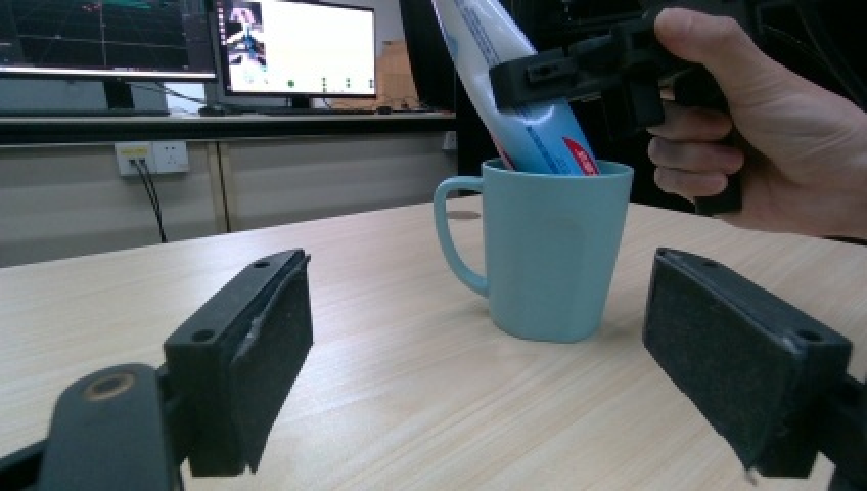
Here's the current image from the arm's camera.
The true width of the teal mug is 10.8 cm.
